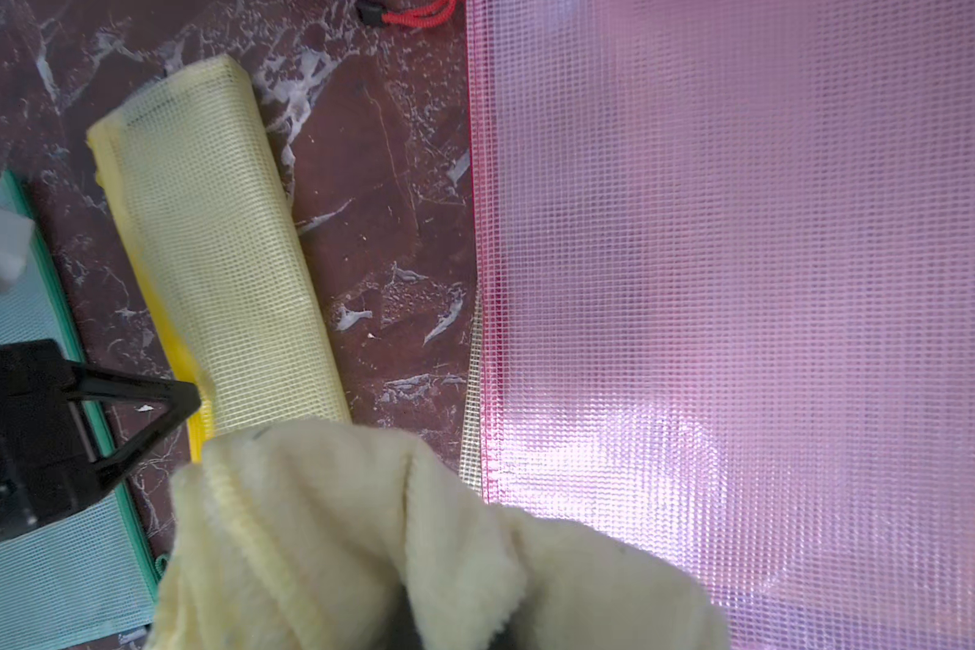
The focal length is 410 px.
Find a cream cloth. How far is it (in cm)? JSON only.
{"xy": [345, 571], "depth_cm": 8.3}
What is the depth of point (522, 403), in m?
0.233
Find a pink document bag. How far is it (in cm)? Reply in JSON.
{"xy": [759, 318], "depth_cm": 19.9}
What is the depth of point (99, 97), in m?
0.302
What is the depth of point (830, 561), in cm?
19.9
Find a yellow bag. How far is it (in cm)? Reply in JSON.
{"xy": [225, 272], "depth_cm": 26.9}
